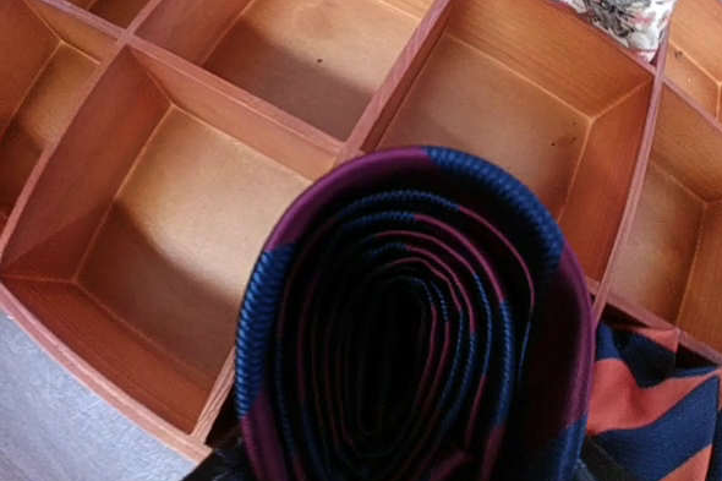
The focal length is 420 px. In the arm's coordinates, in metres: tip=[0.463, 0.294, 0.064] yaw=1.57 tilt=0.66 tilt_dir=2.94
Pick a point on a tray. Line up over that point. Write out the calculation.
Tray: at (302, 75)
Where the gripper would land: (396, 412)
Error right in the image ≈ -0.031 m
Error up in the image ≈ 0.119 m
Image right, in the arm's axes = (cos(yaw), sin(yaw)) = (cos(1.57), sin(1.57)) = (0.001, 1.000)
Image up, in the arm's axes = (-sin(yaw), cos(yaw)) = (-1.000, 0.001)
Move = error right * image right + error up * image up = -0.031 * (0.001, 1.000) + 0.119 * (-1.000, 0.001) = (-0.119, -0.031) m
Goal = tip + move = (0.463, 0.294) + (-0.119, -0.031) = (0.344, 0.263) m
Distance to move = sqrt((-0.119)^2 + (-0.031)^2) = 0.123 m
Lined up before moving (within 0.02 m)? 0.123 >= 0.02, so no
